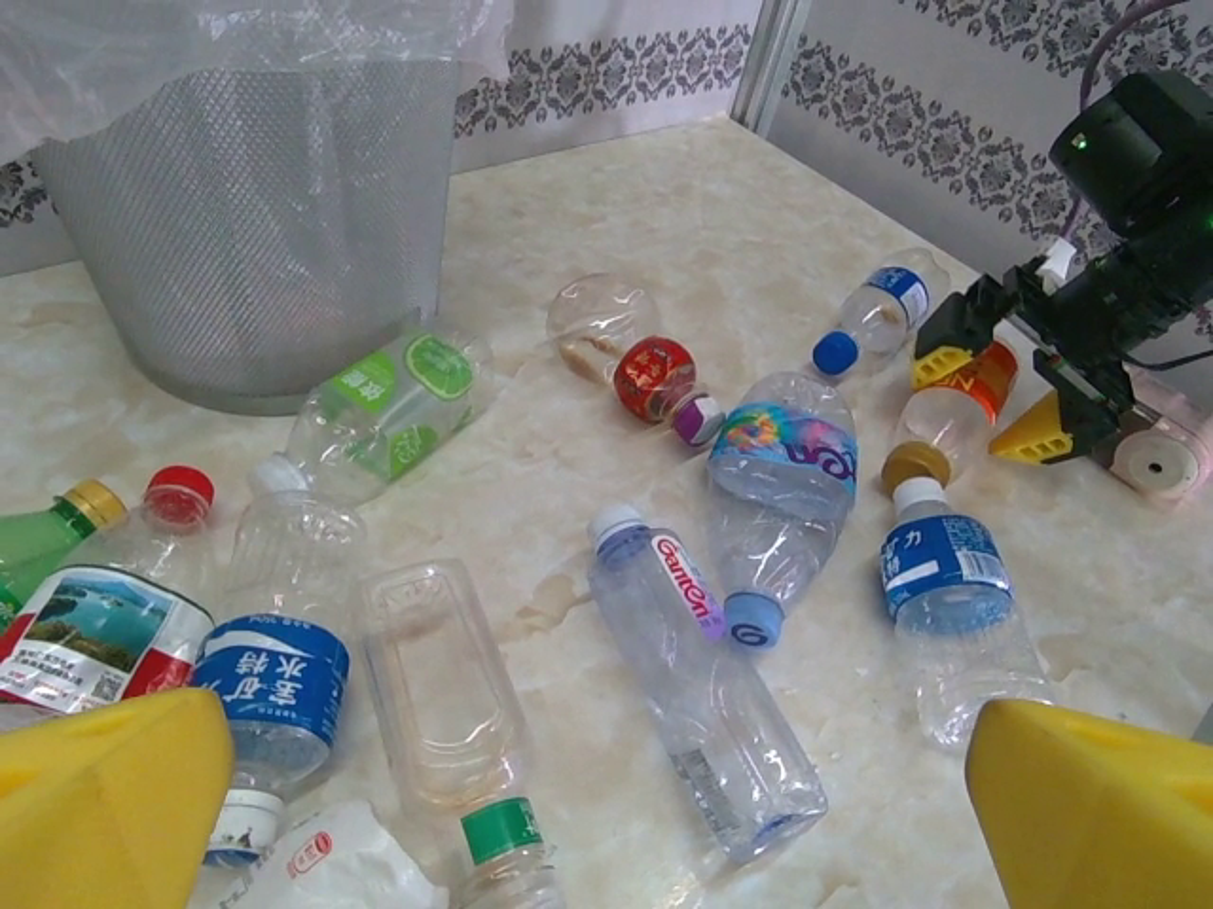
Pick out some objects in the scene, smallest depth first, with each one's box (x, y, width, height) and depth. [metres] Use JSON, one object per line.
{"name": "white plastic wrapper", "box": [207, 801, 242, 108], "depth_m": 0.265}
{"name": "plastic bottle with blue label", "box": [193, 492, 173, 373], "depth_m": 0.305}
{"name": "bottle with red cap", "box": [0, 466, 216, 248], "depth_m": 0.316}
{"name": "clear plastic bottle", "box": [589, 506, 237, 358], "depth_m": 0.326}
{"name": "green plastic bottle", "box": [0, 479, 125, 154], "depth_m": 0.341}
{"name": "clear plastic bottle", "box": [362, 561, 203, 348], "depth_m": 0.362}
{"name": "silver mesh trash can", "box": [34, 61, 425, 354], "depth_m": 0.377}
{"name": "clear plastic bottle", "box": [707, 483, 135, 167], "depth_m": 0.412}
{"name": "bottle with green label", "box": [250, 328, 245, 178], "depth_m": 0.418}
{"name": "clear plastic bottle", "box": [881, 477, 171, 273], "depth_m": 0.430}
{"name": "plastic bottle with blue label", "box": [707, 371, 152, 279], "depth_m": 0.449}
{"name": "bottle with red label", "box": [548, 275, 176, 172], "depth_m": 0.539}
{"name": "clear plastic bottle", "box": [546, 273, 115, 113], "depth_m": 0.540}

